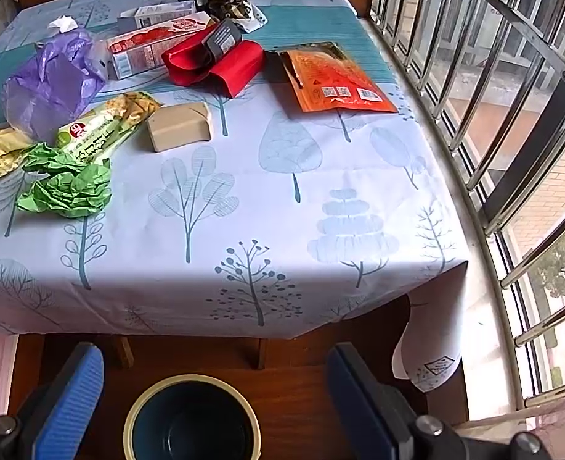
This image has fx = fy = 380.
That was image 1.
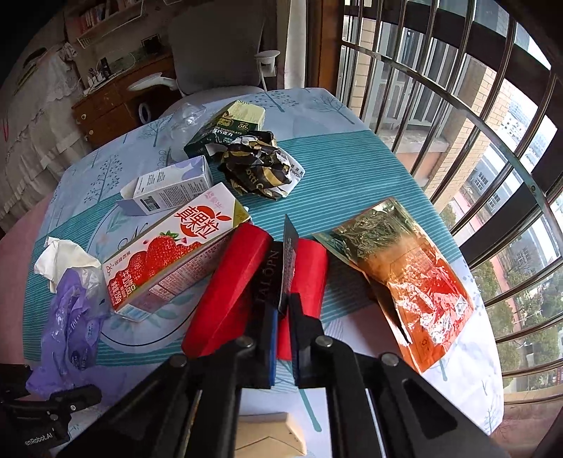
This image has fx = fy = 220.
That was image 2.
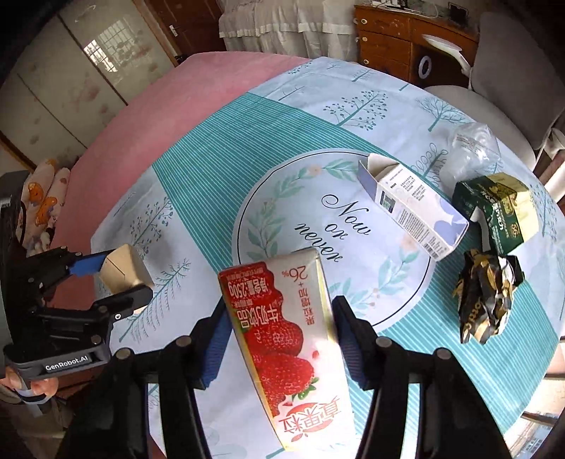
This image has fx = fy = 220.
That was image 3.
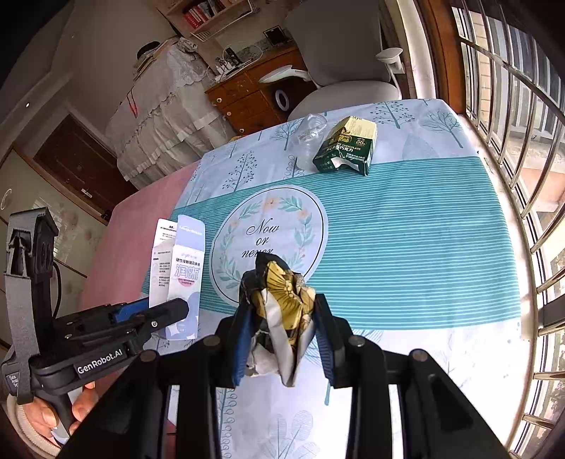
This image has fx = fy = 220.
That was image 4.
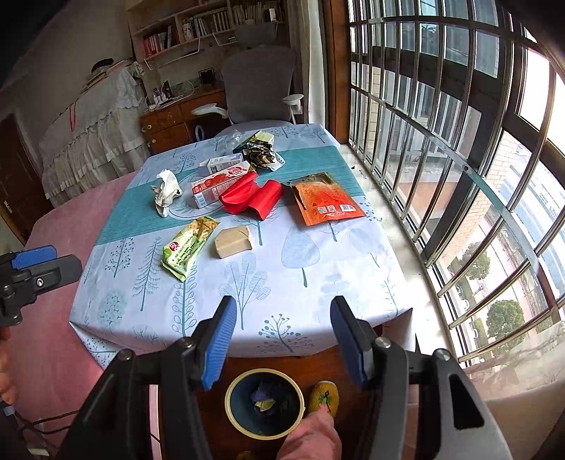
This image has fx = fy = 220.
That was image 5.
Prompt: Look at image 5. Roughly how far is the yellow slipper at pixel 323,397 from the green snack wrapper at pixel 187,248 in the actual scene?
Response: Approx. 68.7 cm.

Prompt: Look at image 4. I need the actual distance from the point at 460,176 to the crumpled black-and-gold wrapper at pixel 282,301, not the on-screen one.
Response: Approx. 28.4 cm.

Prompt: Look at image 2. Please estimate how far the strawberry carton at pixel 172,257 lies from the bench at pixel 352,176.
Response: Approx. 20.5 cm.

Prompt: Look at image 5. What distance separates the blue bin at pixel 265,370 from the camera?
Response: Approx. 57.3 cm.

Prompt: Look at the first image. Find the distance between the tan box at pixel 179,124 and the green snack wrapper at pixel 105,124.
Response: Approx. 8.2 cm.

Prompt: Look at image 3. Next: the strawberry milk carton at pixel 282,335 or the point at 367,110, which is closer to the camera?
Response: The strawberry milk carton at pixel 282,335.

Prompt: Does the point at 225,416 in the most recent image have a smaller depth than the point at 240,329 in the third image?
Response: No.

